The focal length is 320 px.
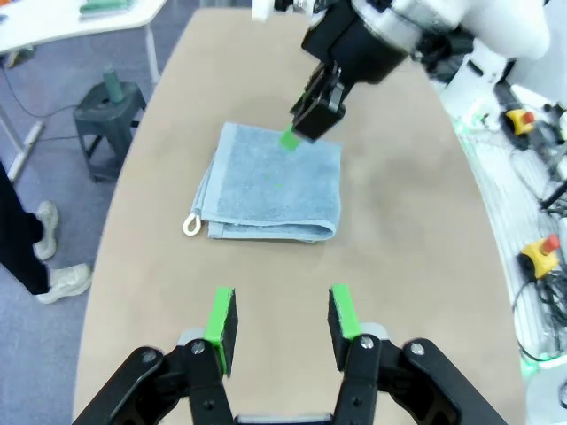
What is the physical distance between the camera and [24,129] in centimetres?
159.1

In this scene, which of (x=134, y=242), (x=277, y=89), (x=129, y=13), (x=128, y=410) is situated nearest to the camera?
(x=128, y=410)

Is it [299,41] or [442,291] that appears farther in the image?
[299,41]

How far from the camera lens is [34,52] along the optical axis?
2.076 m

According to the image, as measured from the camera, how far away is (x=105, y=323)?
0.329 metres

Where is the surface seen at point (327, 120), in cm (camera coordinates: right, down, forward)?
(4.4, -9.5, 29.9)

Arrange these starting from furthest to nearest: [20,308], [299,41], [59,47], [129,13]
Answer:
[59,47] > [20,308] > [129,13] > [299,41]

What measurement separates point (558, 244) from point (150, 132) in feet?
2.783

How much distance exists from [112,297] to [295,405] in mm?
247

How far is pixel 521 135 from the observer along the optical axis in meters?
0.830

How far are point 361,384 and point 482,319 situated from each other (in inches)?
16.19

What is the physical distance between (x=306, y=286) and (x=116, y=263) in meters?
0.241

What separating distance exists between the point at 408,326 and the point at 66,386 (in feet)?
4.261

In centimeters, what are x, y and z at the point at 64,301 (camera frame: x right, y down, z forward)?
(-93.9, 35.7, 113.4)

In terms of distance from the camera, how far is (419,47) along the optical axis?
0.769 ft

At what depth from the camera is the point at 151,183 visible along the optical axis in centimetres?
43.6

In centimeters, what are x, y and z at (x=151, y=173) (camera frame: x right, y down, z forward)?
(-19.3, -6.8, 44.5)

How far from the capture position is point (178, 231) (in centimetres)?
40.2

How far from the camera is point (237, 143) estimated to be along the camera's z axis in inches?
19.21

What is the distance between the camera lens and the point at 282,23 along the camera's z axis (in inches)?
28.58

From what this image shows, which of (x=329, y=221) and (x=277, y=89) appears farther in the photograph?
(x=277, y=89)

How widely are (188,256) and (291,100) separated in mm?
340

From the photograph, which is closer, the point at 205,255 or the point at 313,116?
the point at 313,116
